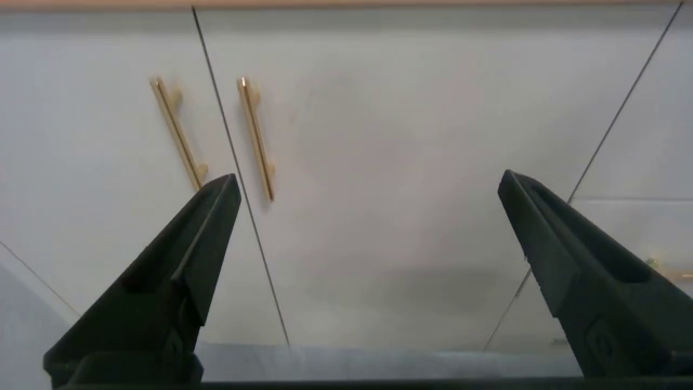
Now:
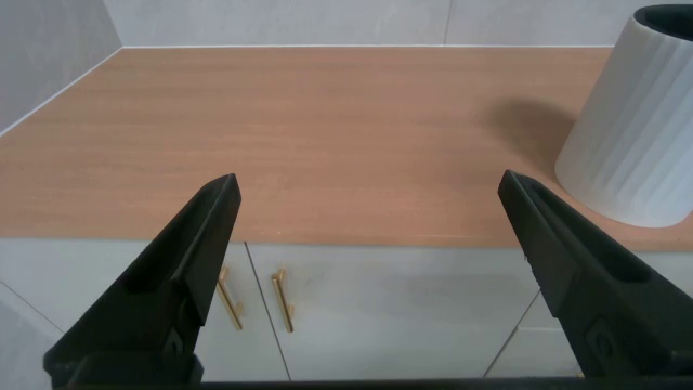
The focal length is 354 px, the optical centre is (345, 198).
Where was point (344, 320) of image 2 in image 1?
[344, 193]
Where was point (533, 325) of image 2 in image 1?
[600, 205]
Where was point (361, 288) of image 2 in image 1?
[367, 114]
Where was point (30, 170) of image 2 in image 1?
out of view
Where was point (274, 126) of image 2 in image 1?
out of view
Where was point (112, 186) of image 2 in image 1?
out of view
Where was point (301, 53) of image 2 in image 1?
out of view
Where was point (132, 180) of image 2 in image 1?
out of view
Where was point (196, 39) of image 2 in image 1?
out of view
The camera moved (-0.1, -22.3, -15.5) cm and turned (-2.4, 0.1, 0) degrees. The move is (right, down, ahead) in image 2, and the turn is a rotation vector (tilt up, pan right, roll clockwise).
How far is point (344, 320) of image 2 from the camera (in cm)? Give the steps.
Same point in image 1: (344, 193)
Lens distortion: small
With the camera's turn undone = (344, 193) rotated by (2.4, -0.1, 0) degrees = (343, 178)
Parallax in y = 178 - 320 = -142 px
Pixels from centre = 178 - 198 = -20 px
Depth = (focal length × move down - pixels from centre × move ahead) / parallax = (354 × (-22.3) - (-20) × (-15.5)) / (-142) = (-7894.2 - 310) / (-142) = -8204.2 / (-142) = 57.8 cm
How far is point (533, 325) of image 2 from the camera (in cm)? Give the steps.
Same point in image 1: (600, 205)
Lens distortion: small
With the camera's turn undone = (600, 205) rotated by (2.4, -0.1, 0) degrees = (599, 190)
Parallax in y = 190 - 325 = -135 px
Pixels from centre = 190 - 198 = -8 px
Depth = (focal length × move down - pixels from centre × move ahead) / parallax = (354 × (-22.3) - (-8) × (-15.5)) / (-135) = (-7894.2 - 124) / (-135) = -8018.2 / (-135) = 59.4 cm
